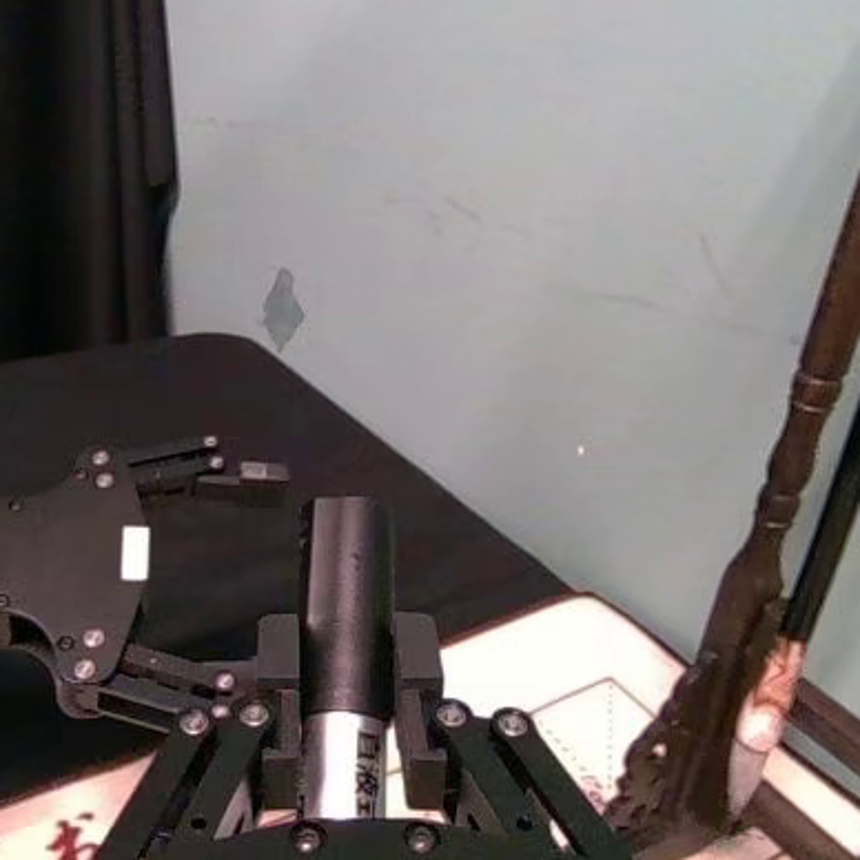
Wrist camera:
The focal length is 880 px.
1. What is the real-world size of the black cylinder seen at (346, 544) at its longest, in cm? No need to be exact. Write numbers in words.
four centimetres
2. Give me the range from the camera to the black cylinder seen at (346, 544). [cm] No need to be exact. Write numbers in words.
sixteen centimetres
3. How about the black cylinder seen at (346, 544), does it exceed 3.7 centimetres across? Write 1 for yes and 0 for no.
0
